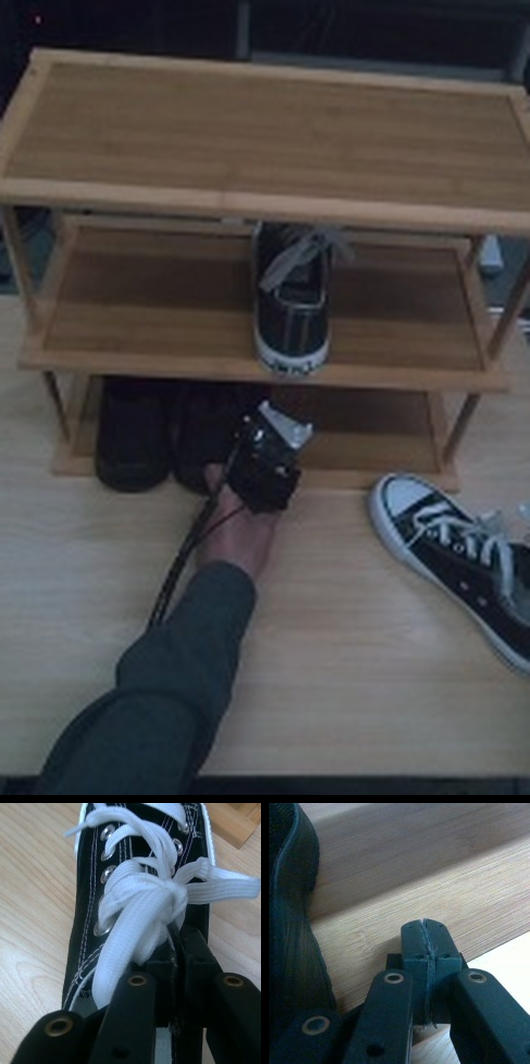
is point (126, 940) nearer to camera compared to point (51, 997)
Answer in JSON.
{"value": true}
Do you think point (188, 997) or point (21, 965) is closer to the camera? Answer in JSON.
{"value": "point (188, 997)"}
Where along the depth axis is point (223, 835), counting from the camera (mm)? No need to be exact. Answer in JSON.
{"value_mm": 179}
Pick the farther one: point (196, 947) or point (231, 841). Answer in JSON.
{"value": "point (231, 841)"}
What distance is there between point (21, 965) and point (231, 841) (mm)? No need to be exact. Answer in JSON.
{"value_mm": 178}
